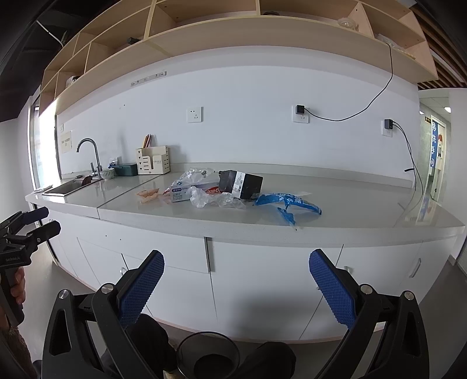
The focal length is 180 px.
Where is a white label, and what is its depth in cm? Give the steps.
Position in the image: (237, 186)
Opposite edges: (235, 196), (241, 172)
Size in pixels = √((241 - 235)² + (196 - 172)²) = 25 px
True size ≈ 7.6 cm
Depth = focal length × true size / size in pixels = 180 × 7.6 / 25 = 54.7 cm
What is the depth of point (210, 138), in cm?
95.3
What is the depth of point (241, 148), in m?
0.947
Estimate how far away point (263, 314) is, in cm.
60.3
